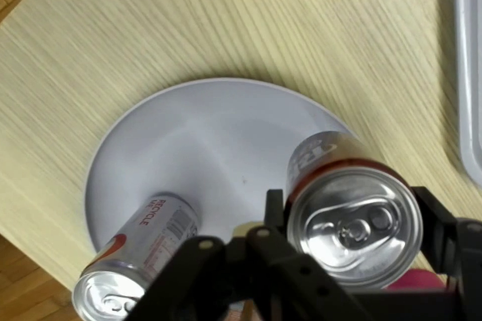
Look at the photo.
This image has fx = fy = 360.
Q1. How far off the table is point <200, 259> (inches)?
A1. 7.8

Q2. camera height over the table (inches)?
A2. 11.2

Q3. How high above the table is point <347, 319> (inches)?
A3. 9.0

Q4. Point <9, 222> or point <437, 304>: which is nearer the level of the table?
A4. point <9, 222>

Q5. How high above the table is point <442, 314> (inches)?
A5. 8.6

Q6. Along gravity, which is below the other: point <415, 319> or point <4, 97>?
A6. point <4, 97>

